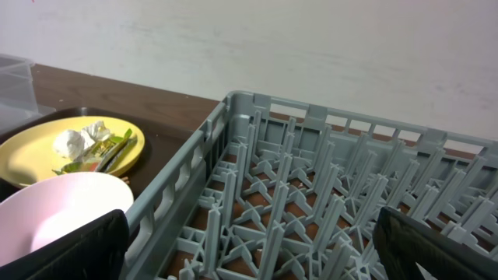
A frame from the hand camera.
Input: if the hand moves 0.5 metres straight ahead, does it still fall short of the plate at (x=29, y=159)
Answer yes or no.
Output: no
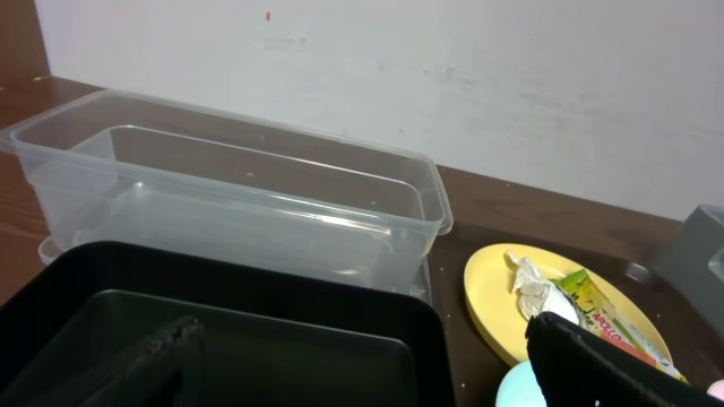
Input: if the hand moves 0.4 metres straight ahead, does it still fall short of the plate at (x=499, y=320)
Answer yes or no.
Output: no
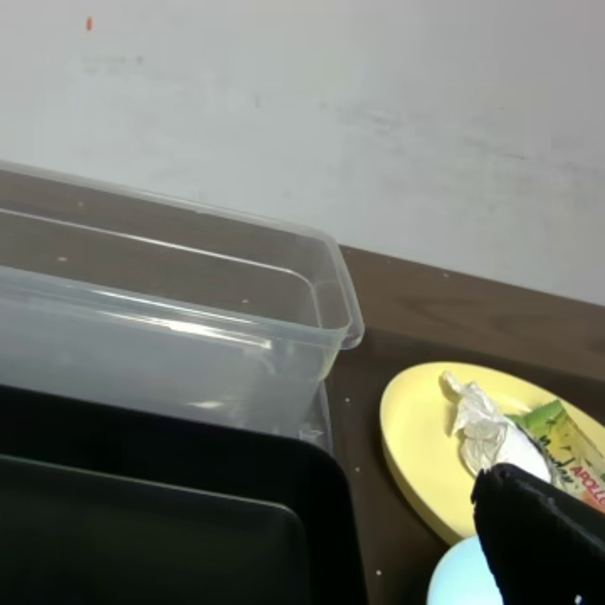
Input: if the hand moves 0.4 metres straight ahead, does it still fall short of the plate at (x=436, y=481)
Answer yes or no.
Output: no
